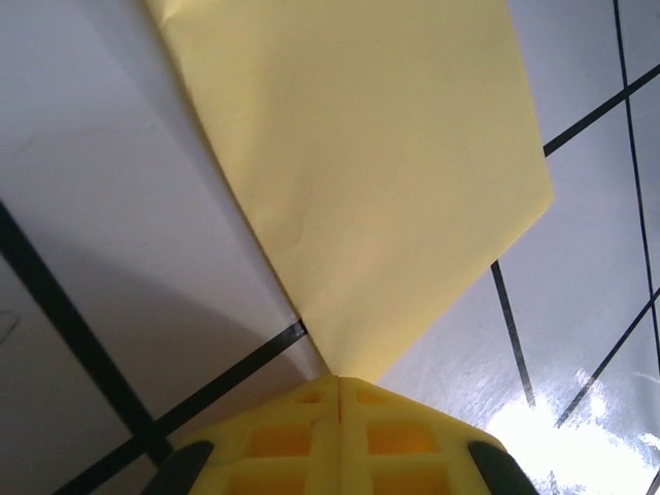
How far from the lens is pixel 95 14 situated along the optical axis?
0.06 metres

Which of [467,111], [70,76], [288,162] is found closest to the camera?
[70,76]

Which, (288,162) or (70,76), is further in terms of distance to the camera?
(288,162)

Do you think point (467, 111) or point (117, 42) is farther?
point (467, 111)

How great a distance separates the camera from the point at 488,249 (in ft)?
0.40

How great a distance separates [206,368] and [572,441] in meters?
0.16

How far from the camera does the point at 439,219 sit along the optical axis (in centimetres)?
11.0

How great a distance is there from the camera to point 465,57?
109 mm

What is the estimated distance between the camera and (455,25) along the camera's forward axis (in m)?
0.11

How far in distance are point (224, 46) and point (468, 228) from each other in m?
0.08

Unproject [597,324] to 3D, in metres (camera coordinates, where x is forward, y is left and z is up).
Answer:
(0.166, -0.111, -0.031)

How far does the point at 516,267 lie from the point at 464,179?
38 mm

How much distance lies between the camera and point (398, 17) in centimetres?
9.6

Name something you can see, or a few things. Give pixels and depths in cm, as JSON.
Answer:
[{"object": "sheet", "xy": [371, 155], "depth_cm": 9.5}]

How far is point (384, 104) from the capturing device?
0.314ft

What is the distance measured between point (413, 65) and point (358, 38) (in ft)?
0.06

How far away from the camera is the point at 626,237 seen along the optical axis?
173mm

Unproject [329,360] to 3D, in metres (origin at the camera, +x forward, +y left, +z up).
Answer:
(0.094, 0.000, -0.026)
